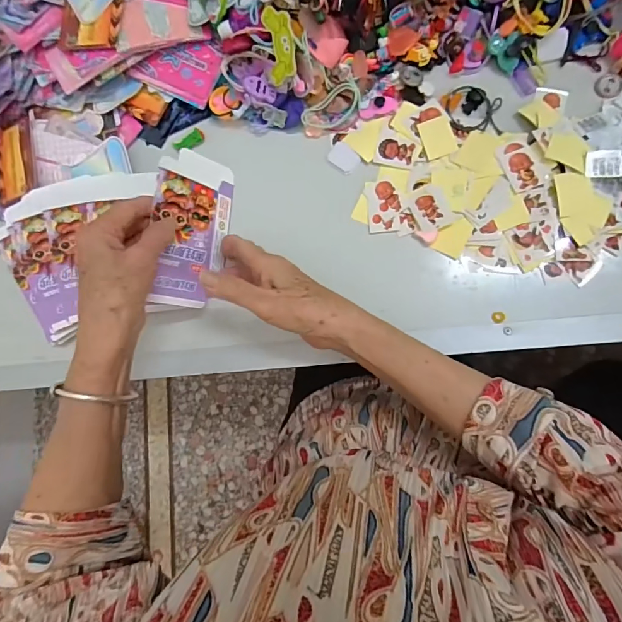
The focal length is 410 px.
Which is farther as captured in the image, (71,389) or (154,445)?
(154,445)

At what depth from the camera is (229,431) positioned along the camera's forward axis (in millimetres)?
1062

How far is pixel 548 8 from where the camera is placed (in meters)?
0.369

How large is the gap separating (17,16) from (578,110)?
1.916 ft

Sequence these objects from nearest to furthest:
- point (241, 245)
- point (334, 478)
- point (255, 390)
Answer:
point (334, 478) < point (241, 245) < point (255, 390)

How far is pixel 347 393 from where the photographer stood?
491 millimetres

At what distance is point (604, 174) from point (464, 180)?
12.0cm

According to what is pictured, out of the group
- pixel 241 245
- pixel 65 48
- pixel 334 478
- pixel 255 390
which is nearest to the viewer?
pixel 334 478

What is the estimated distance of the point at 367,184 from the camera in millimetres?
406

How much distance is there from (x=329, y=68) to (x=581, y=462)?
0.398 metres

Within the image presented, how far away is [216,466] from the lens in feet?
3.465

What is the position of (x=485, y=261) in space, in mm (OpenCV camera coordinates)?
(165, -47, 380)

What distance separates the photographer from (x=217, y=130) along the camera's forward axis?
17.25 inches

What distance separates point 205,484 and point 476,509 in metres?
0.917

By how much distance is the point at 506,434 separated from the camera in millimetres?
282

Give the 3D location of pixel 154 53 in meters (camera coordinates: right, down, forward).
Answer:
(-0.163, -0.270, 0.421)

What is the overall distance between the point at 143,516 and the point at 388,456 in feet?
3.187

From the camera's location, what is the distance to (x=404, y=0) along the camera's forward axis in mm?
400

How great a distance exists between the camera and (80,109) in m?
0.445

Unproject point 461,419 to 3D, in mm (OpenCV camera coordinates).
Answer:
(109, 77, 298)

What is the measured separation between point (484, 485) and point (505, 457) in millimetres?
24

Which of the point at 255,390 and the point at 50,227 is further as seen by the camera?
the point at 255,390

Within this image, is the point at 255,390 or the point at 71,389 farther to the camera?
the point at 255,390
